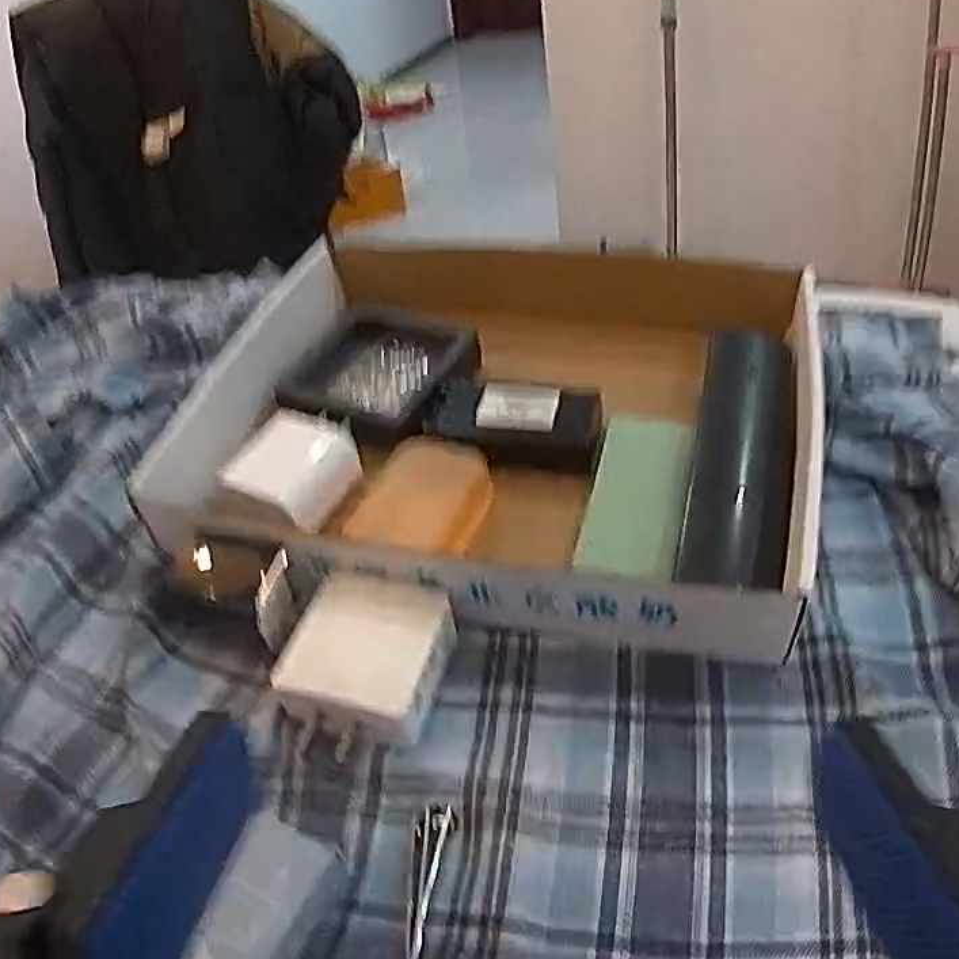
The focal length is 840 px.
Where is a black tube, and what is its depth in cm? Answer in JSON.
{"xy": [745, 422], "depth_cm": 30.8}
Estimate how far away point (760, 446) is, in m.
0.301
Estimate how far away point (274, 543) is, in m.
0.271
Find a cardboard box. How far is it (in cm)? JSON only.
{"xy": [616, 324], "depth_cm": 38.8}
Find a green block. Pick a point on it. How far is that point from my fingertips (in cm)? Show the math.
Where the fingertips would meet: at (533, 728), depth ≈ 12.9 cm
Green block: at (639, 495), depth ≈ 30.2 cm
Ahead = object depth − fingertip depth = 30.2 − 12.9 = 17.3 cm
Right of the fingertips ≈ 4.0 cm
Down from the fingertips ≈ -3.8 cm
Distance = √(ahead² + right² + down²) = √(17.3² + 4.0² + (-3.8)²) = 18.2 cm
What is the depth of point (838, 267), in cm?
163.8
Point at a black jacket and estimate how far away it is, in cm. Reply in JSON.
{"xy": [194, 128], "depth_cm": 127.5}
